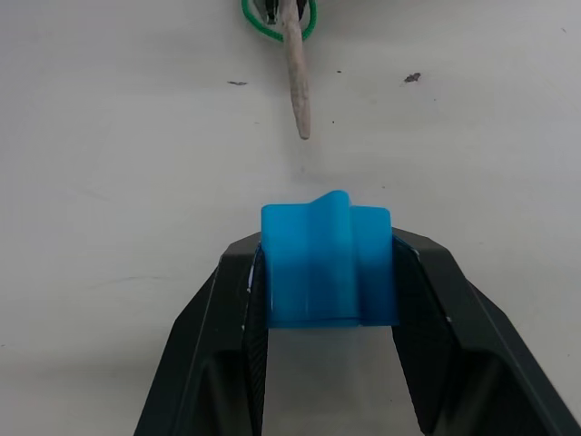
The z-distance from the camera to pixel <259, 376> is 0.068 metres.
The photo places pixel <481, 252> at a depth of 0.104 metres.
Looking through the camera, pixel <344, 377> is about 0.084 metres away.
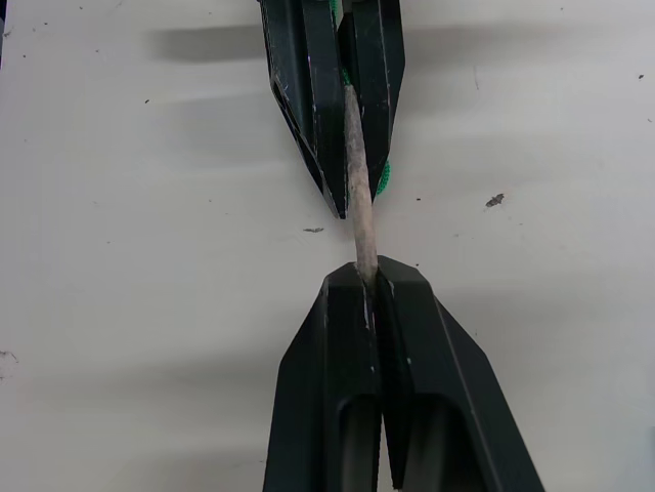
The z-distance from the camera to pixel <210, 448> is 0.105 metres.
The photo places pixel <334, 44> at a depth of 0.098 metres.
Looking through the camera, pixel <390, 96> is about 0.101 metres away.
